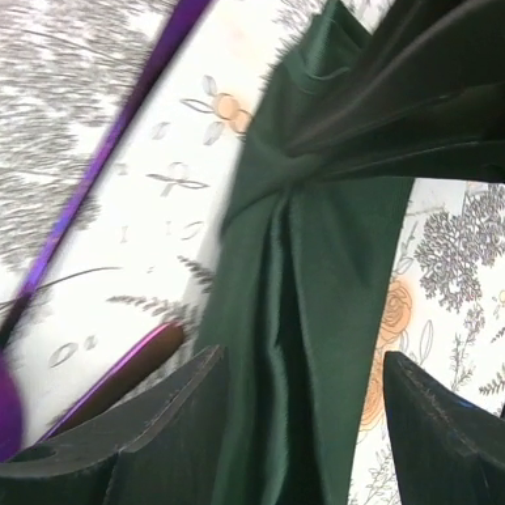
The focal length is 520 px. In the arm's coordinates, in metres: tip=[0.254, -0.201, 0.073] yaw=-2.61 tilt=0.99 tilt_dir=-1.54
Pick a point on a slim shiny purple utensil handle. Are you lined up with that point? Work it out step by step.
Slim shiny purple utensil handle: at (186, 12)
Spot straight below the gripper: (228, 342)
Error right in the image ≈ -0.014 m
Error up in the image ≈ 0.116 m
Image right, in the arm's axes = (cos(yaw), sin(yaw)) = (cos(-2.61), sin(-2.61)) = (-0.862, -0.507)
Image up, in the arm's axes = (-sin(yaw), cos(yaw)) = (0.507, -0.862)
Move = error right × image right + error up × image up = -0.014 × (-0.862, -0.507) + 0.116 × (0.507, -0.862) = (0.071, -0.093) m
Target = tip + move = (0.254, -0.201) + (0.071, -0.093) = (0.325, -0.294) m
Length of the move = √(0.071² + (-0.093)²) = 0.117 m
Lined up (within 0.02 m)? 0.117 ≥ 0.02, so no
